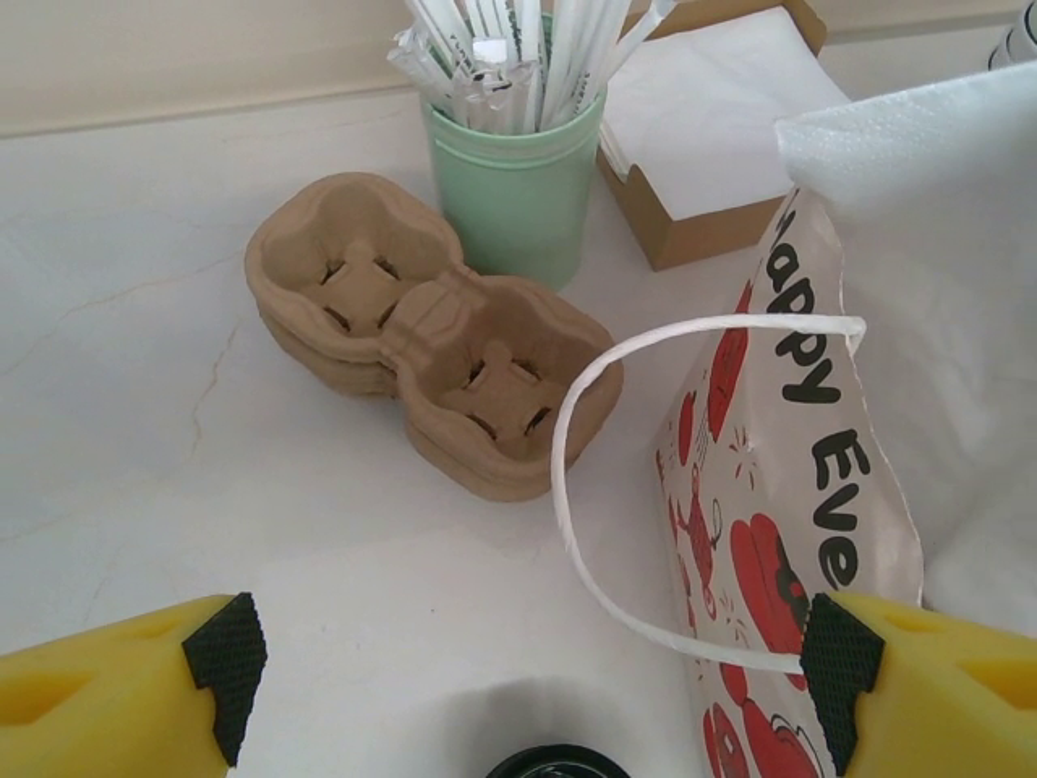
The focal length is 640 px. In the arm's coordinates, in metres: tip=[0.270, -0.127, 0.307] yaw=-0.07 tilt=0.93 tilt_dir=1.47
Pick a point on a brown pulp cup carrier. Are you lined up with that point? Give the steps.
Brown pulp cup carrier: at (365, 290)
Spot straight below the gripper: (511, 696)
Offset right in the picture ≈ -0.090 m
Offset up in the picture ≈ 0.220 m
Picture right, in the arm's axes = (cos(yaw), sin(yaw)) = (cos(-0.07), sin(-0.07)) = (0.998, -0.070)
Picture up, in the arm's axes = (-sin(yaw), cos(yaw)) = (0.070, 0.998)
Move = offset right × picture right + offset up × picture up = -0.090 × (0.998, -0.070) + 0.220 × (0.070, 0.998) = (-0.074, 0.226) m
New position = tip + move = (0.270, -0.127) + (-0.074, 0.226) = (0.196, 0.099) m
Distance to move = √((-0.074)² + 0.226²) = 0.238 m
Lined up (within 0.02 m)? 0.238 ≥ 0.02, so no
